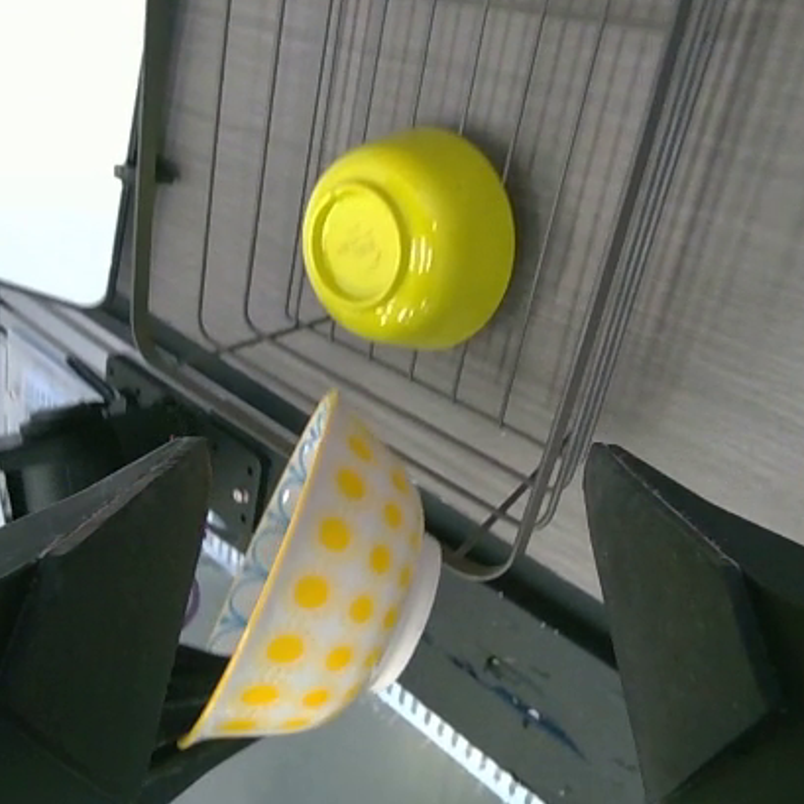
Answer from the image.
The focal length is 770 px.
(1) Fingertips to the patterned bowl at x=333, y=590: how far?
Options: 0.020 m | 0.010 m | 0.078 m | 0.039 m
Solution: 0.078 m
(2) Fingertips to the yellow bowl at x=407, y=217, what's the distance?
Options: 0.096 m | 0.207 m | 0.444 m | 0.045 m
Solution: 0.207 m
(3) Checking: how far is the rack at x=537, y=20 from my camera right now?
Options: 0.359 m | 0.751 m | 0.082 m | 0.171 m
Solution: 0.359 m
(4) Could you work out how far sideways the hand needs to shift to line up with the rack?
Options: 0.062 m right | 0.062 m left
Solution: 0.062 m right
